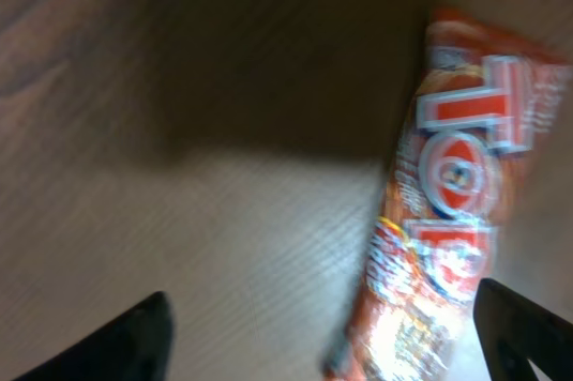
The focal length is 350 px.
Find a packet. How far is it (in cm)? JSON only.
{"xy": [479, 121], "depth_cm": 12.9}
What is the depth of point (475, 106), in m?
0.128
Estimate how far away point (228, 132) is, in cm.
14.2
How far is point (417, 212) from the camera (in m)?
0.141
